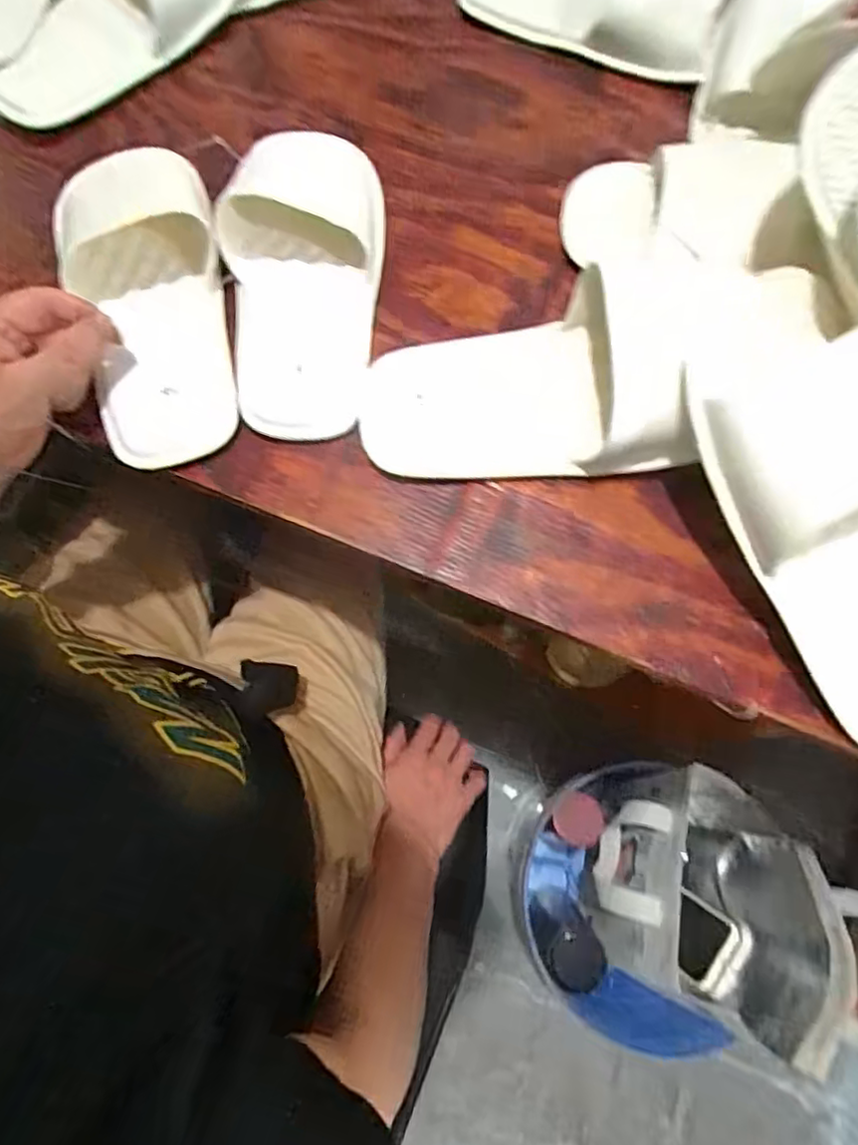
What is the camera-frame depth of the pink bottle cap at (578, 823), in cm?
70.2
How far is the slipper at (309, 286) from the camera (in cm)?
39.6
